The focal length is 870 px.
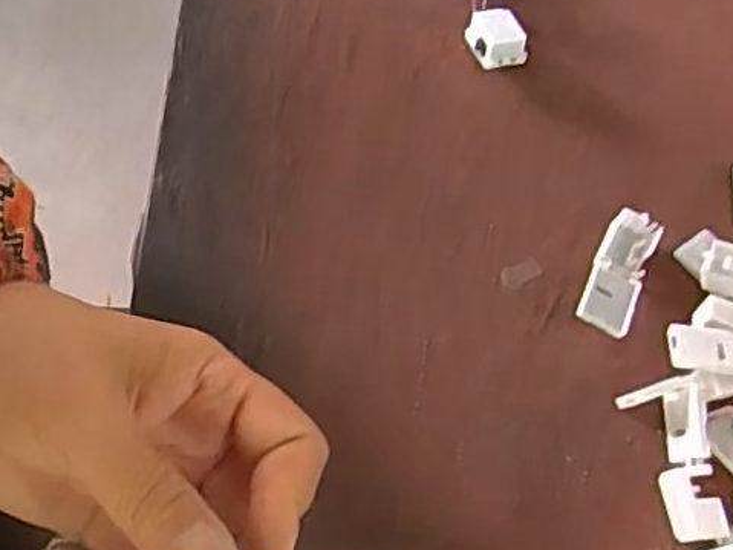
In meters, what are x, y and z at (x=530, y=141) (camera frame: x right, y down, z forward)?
(0.072, -0.060, 0.400)

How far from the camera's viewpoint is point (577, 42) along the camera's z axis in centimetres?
42.0

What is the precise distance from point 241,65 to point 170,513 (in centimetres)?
22.6

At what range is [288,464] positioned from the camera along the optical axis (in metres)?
0.24

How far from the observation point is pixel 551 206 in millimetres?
388

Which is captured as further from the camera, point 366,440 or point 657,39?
point 657,39

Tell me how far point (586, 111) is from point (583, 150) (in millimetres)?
20

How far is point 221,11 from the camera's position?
1.276 feet

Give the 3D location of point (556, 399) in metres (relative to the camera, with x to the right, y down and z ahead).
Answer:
(0.072, 0.048, 0.347)

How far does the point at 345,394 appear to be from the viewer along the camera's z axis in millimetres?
334

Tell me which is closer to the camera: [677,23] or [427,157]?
[427,157]

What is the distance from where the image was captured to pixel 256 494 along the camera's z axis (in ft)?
0.78

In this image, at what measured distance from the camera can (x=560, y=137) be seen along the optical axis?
405 mm

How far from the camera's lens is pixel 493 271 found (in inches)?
14.49

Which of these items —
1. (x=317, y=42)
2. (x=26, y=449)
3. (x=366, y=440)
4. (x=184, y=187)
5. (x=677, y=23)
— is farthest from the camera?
(x=677, y=23)

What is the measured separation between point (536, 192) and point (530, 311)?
0.06 meters

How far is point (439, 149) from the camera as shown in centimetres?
39.0

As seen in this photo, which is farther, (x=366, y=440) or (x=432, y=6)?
(x=432, y=6)

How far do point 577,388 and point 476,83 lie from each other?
5.69 inches

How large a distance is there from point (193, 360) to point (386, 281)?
126 millimetres

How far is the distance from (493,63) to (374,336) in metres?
0.15

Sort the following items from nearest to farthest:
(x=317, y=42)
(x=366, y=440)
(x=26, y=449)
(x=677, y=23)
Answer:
(x=26, y=449) < (x=366, y=440) < (x=317, y=42) < (x=677, y=23)

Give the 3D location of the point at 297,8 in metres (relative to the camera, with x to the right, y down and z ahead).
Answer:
(-0.032, -0.124, 0.400)
